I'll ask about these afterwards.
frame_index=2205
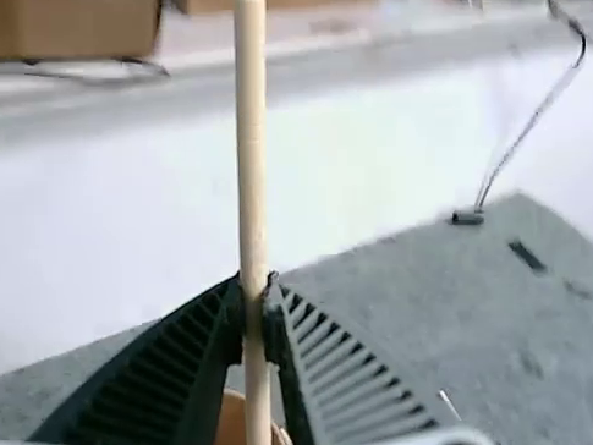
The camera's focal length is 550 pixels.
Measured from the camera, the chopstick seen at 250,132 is 122 mm away.
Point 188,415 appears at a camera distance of 89 mm.
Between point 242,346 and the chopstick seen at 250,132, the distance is 50 mm.
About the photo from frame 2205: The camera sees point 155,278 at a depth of 484 mm.
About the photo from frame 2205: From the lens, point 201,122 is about 424 mm away.
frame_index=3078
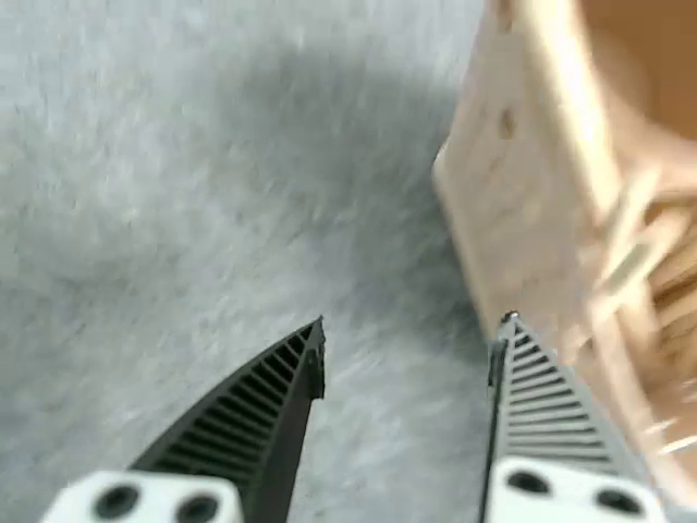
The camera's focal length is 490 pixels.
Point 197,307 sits 281 mm from the camera.
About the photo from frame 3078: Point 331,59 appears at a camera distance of 289 mm.
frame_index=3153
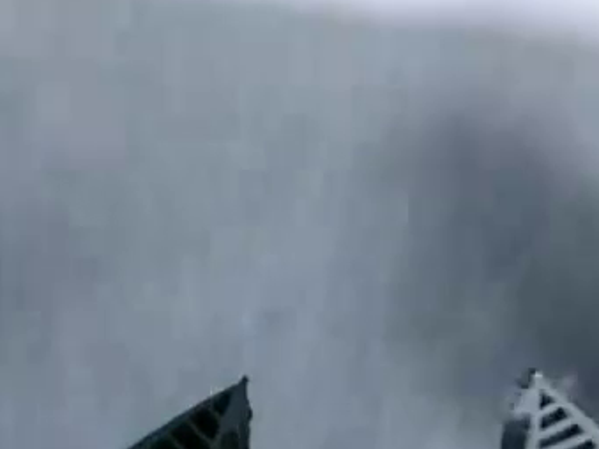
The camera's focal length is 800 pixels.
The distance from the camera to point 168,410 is 368 mm.
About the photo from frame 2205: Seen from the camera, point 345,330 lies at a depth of 107 mm.
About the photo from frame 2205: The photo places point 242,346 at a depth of 130 mm.
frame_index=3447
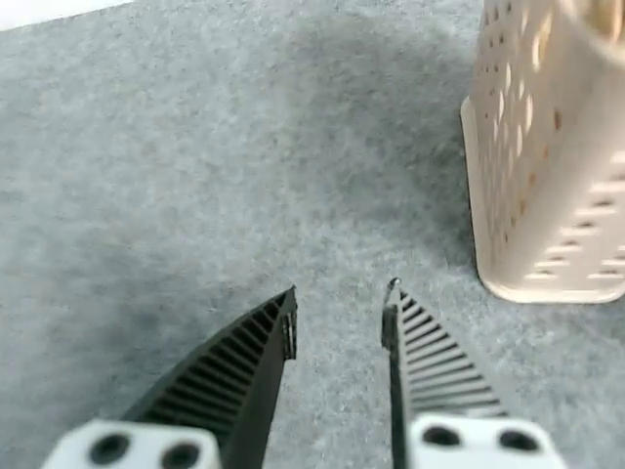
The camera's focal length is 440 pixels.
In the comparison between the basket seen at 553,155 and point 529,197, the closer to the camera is the basket seen at 553,155.
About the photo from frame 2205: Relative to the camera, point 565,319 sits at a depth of 543 mm.
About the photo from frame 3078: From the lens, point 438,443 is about 263 mm away.
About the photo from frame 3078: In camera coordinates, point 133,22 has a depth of 303 mm.
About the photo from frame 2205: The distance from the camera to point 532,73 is 618 mm.
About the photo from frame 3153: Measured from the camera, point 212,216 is 426 mm away.
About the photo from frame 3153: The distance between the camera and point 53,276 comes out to 412 mm.
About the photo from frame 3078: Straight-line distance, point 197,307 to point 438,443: 152 mm.
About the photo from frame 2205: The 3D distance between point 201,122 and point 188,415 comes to 357 mm.
